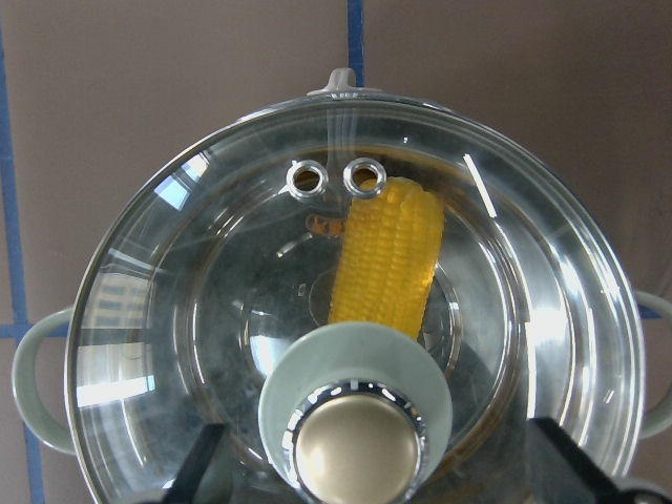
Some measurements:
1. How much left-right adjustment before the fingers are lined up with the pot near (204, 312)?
The arm's lateral step to align the jaws with the pot near (204, 312) is 8.6 centimeters left.
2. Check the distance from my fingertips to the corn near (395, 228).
The distance separating the corn near (395, 228) from the fingertips is 10.5 centimeters.
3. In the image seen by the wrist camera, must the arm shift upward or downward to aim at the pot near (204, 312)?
For pointing at the pot near (204, 312), the required shift in the wrist image is up.
